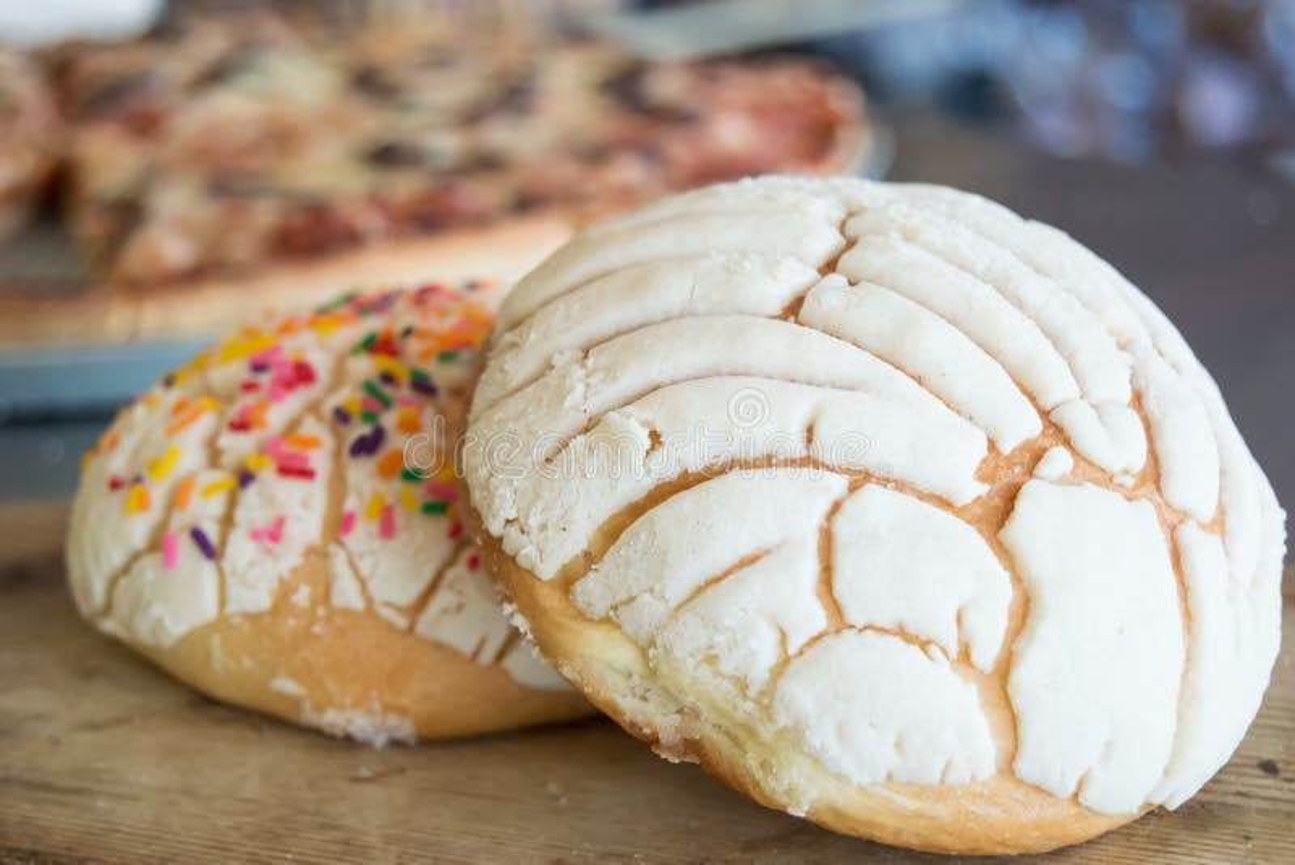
The concha bread at (879, 509) has a width of 118 mm.
Looking through the camera, the concha bread at (879, 509) is about 281 mm away.
